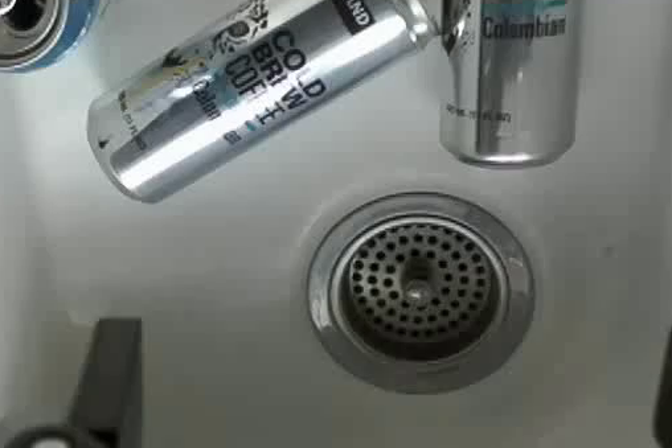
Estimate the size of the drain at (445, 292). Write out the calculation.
Actual span: about 11.4 cm
Endpoints: (308, 292), (532, 292)
Span in pixels = 532 - 308 = 224 px
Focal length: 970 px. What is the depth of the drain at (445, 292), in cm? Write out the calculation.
Depth = focal length * actual span / span in pixels = 970 * 11.4 / 224 = 49.4 cm
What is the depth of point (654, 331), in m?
0.47
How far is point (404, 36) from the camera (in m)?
0.40
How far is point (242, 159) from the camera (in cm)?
49.2
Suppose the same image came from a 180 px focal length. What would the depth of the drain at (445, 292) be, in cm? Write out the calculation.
Depth = focal length * actual span / span in pixels = 180 * 11.4 / 224 = 9.2 cm
